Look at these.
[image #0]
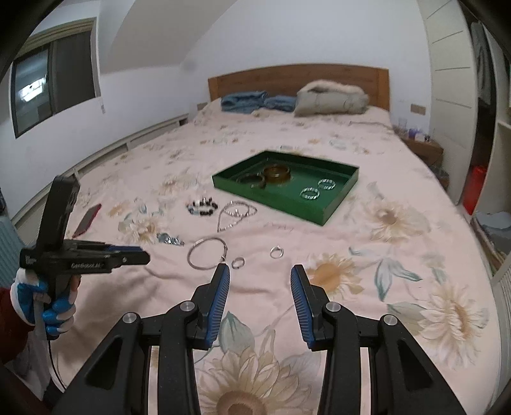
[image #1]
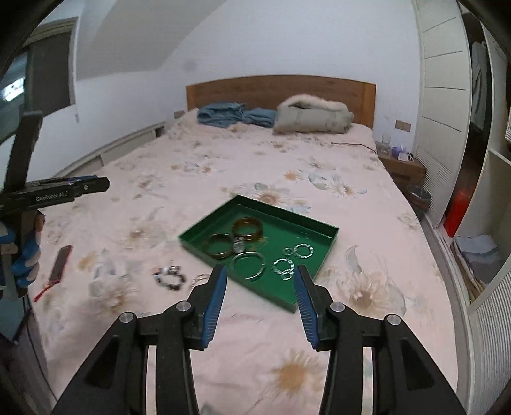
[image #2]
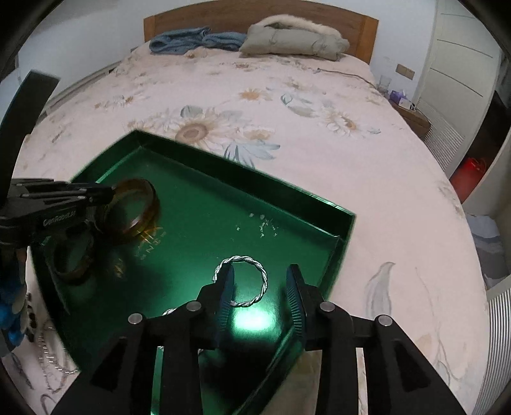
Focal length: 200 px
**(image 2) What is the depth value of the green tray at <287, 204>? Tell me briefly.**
Depth: 172 millimeters.

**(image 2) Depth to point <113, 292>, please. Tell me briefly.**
Its depth is about 122 millimeters.

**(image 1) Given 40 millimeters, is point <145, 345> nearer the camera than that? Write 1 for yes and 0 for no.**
0

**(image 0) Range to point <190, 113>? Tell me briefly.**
2195 millimeters from the camera.

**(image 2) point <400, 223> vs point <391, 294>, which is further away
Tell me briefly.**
Point <400, 223>.

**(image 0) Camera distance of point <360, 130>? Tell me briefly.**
Roughly 930 millimeters from the viewpoint.

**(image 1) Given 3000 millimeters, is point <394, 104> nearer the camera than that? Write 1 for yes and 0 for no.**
1

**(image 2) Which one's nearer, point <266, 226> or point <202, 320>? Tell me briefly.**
Point <202, 320> is closer to the camera.

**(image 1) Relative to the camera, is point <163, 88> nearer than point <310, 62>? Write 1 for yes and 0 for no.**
0

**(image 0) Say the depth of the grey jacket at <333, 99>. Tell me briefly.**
1127 millimeters from the camera.

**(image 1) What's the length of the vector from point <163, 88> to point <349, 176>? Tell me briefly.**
Approximately 2314 millimeters.

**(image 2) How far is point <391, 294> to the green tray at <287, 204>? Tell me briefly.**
It comes to 121 millimeters.

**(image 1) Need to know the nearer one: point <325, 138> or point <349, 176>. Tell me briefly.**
Point <349, 176> is nearer the lens.

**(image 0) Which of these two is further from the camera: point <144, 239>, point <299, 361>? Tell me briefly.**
Point <144, 239> is farther.

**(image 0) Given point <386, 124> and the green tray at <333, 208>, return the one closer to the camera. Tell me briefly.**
Looks like the green tray at <333, 208>.

